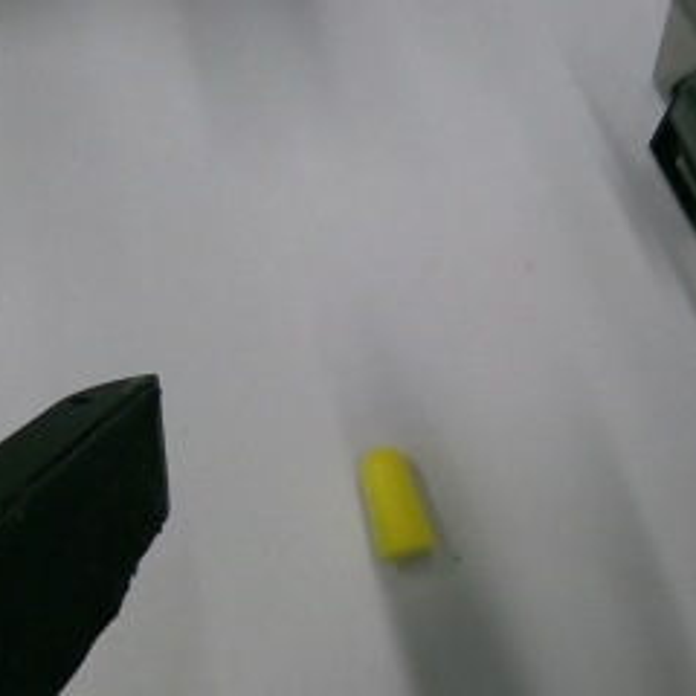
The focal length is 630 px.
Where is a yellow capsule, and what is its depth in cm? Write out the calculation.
Location: (398, 506)
Endpoints: (381, 448), (408, 557)
Size in pixels = sqrt((408 - 381)^2 + (557 - 448)^2) = 112 px
Actual size ≈ 2.5 cm
Distance from the camera = focal length * actual size / size in pixels = 630 * 2.5 / 112 = 14.1 cm
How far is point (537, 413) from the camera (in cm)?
14.8
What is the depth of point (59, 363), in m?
0.174
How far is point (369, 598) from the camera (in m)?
0.140
